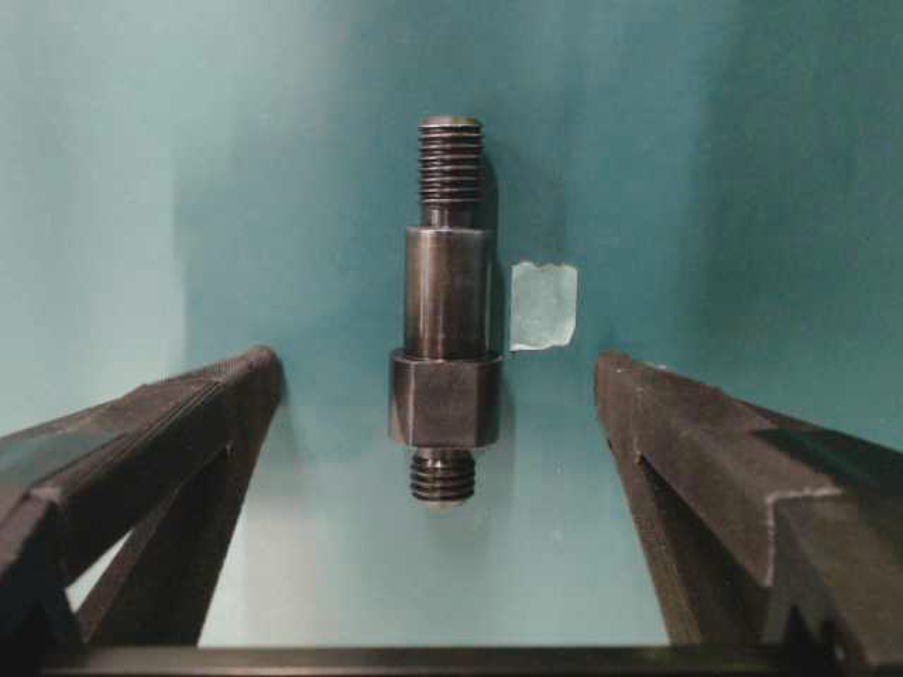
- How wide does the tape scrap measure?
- 0.012 m
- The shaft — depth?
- 0.151 m
